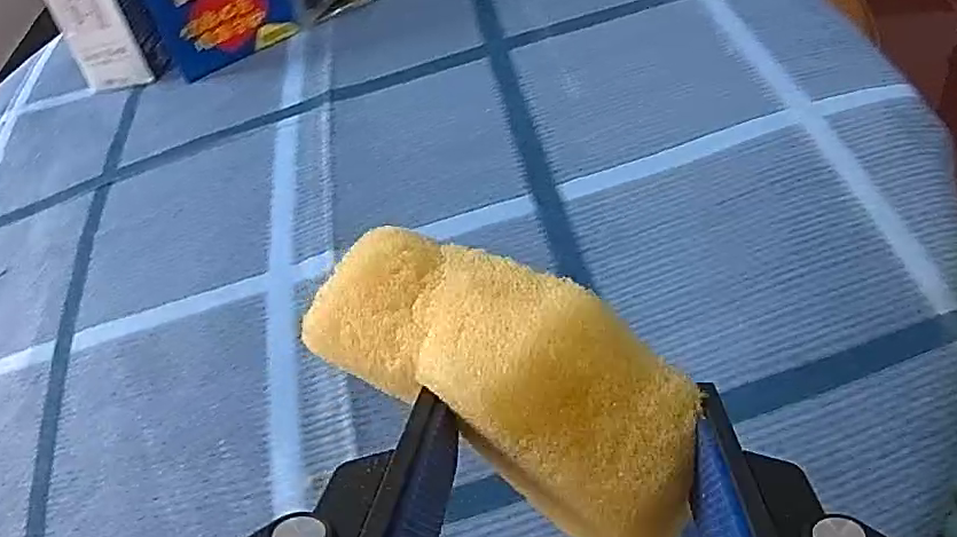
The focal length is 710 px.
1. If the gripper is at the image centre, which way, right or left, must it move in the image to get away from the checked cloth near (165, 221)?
Right.
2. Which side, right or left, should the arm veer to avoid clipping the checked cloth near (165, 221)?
Right.
